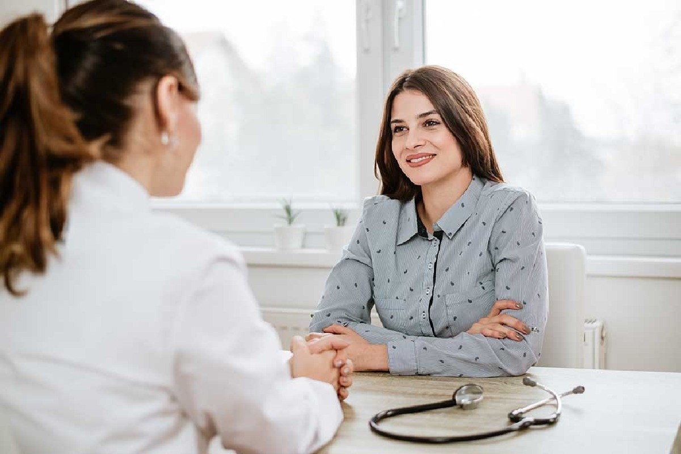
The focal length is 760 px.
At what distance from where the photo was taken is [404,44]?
2.64m

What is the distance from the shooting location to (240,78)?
2996mm

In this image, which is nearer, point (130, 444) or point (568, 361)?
point (130, 444)

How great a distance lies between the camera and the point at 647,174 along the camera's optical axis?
2.38 m

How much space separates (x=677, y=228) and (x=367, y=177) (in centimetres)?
103

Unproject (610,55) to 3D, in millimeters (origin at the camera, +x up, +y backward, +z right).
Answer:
(538, -2393, 848)

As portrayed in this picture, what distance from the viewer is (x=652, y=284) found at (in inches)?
90.1

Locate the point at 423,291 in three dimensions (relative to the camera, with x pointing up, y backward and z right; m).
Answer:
(-0.15, -1.79, 0.19)

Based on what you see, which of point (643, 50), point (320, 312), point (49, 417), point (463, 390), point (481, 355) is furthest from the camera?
point (643, 50)

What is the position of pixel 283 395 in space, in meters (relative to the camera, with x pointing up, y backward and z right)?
(-0.19, -0.88, -0.07)

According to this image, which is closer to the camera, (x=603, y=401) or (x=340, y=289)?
(x=603, y=401)

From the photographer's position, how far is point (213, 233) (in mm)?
3029

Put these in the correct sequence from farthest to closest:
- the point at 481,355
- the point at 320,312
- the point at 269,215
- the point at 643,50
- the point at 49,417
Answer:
the point at 269,215, the point at 643,50, the point at 320,312, the point at 481,355, the point at 49,417

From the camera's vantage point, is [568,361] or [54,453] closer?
[54,453]

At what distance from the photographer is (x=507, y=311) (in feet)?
5.34

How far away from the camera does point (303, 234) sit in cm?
283

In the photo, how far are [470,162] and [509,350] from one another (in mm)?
553

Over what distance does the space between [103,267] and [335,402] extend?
470 millimetres

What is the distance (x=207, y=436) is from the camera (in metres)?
0.88

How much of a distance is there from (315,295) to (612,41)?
1.30 metres

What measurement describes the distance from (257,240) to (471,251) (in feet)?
4.46

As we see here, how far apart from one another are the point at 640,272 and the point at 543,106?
617mm

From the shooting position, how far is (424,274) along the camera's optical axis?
1.80 meters
